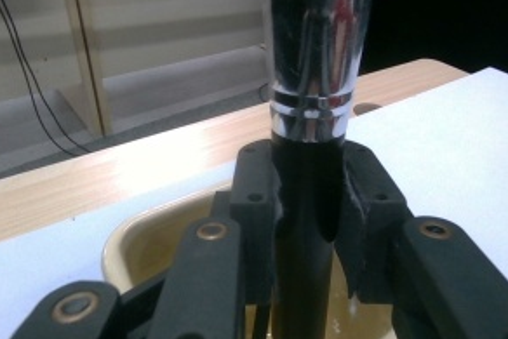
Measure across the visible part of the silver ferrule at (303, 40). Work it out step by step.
Real span ≈ 1.9 cm
Endpoints: (267, 40), (362, 40)
Span in pixels = 362 − 267 = 95 px
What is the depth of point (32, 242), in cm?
24.5
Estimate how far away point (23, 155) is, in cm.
131.6
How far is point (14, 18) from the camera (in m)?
1.074
